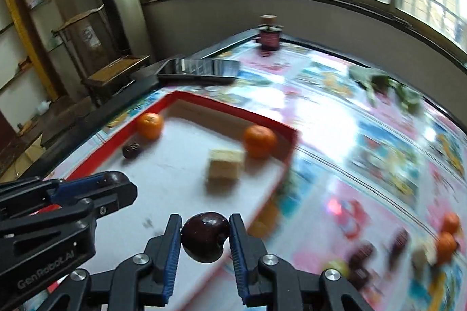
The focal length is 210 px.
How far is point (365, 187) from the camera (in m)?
0.18
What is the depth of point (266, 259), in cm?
7.4
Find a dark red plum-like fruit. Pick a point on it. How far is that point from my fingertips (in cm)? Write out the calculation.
Where the fingertips would meet: pixel (205, 226), depth ≈ 12.9 cm
Dark red plum-like fruit: pixel (205, 242), depth ≈ 10.7 cm
Ahead = object depth − fingertip depth = 10.7 − 12.9 = -2.2 cm
Right of the fingertips ≈ 0.0 cm
Down from the fingertips ≈ 0.3 cm
Total distance = √(ahead² + right² + down²) = √((-2.2)² + 0.0² + 0.3²) = 2.2 cm
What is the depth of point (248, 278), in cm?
6.8
